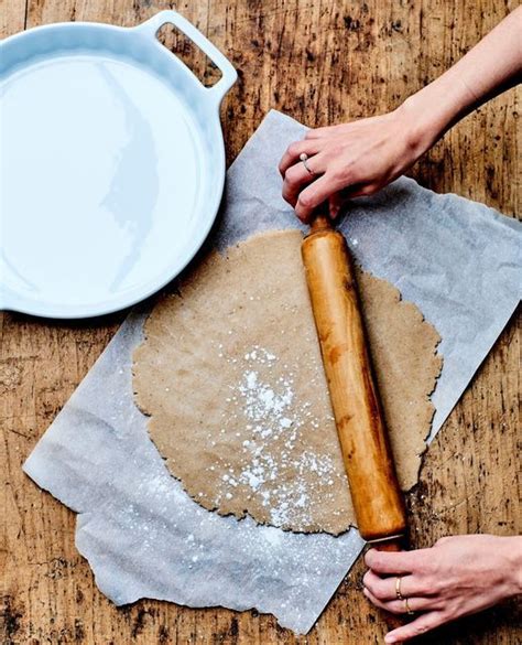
What depth does the camera see the rolled dough at <272, 387> at?
a) 56 cm
b) 108 cm
c) 29 cm
b)
Depth to the pie dish handle at <200, 44>, please.
a) 222 cm
b) 461 cm
c) 107 cm
d) 51 cm
c)
What's the length of the vector from the pie dish handle at <200, 44> to the rolled dough at <272, 387>?
a) 29 cm
b) 19 cm
a)
How far off is pixel <313, 100> from whoever took this picture?
a) 111 cm
b) 215 cm
a)
I'm checking: pixel <521, 491> further than 300 cm from the camera?
a) Yes
b) No
b)
From this vantage point, how far off is pixel <509, 462>?
a) 178 cm
b) 108 cm
b)
What distance is pixel <186, 513> from the camera at?
a) 76 cm
b) 153 cm
c) 108 cm
c)
Based on this photo, what's the distance between pixel <313, 100> and pixel <509, 462>?
a) 18 cm
b) 35 cm
c) 68 cm
b)
